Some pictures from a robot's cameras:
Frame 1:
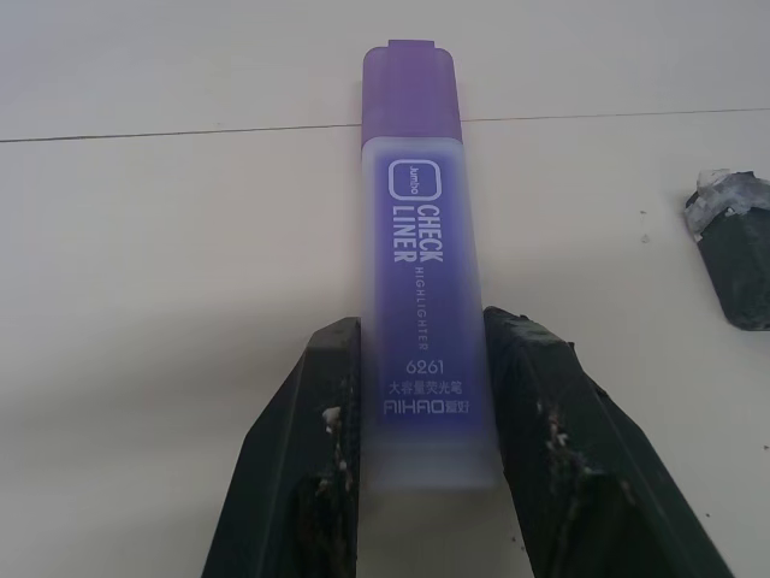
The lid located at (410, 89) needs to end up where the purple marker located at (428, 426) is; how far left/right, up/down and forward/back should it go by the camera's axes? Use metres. 0.001 m right, then 0.074 m down, then 0.036 m back
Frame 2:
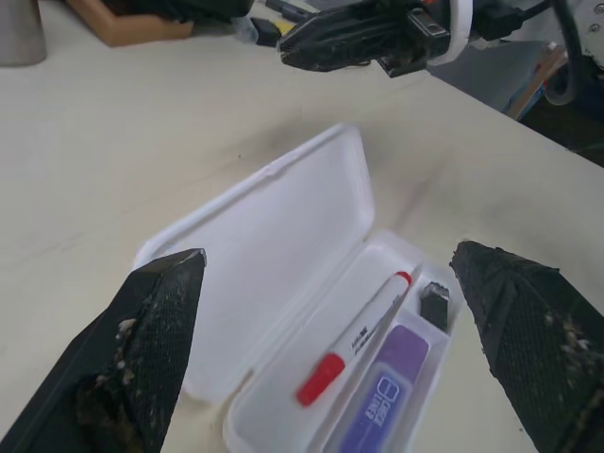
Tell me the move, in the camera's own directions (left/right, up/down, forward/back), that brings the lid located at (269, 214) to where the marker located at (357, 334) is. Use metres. 0.053 m right, then 0.075 m down, then 0.024 m forward
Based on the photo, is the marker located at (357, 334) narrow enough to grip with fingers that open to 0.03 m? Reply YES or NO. YES
